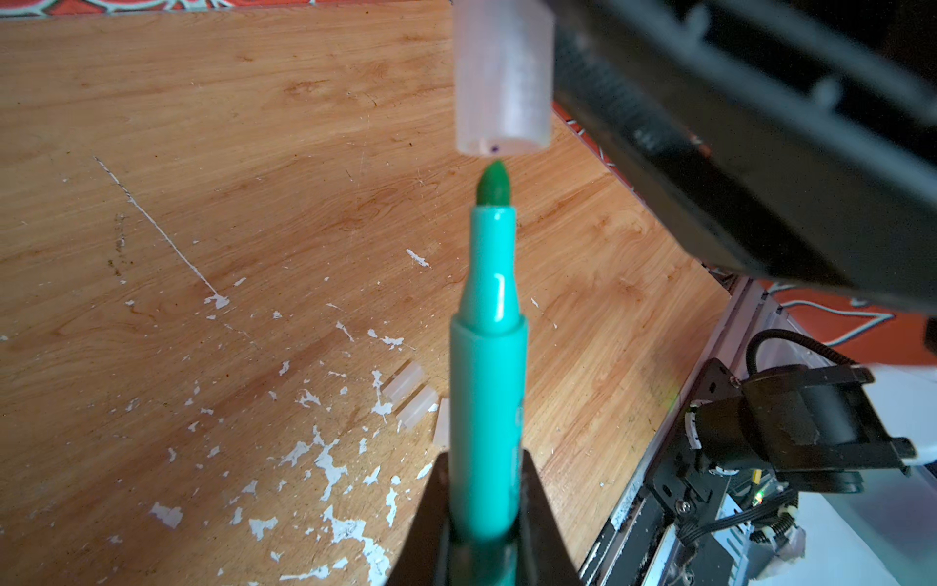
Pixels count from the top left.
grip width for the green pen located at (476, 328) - 0.5 in
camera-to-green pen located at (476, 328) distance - 2.2 in
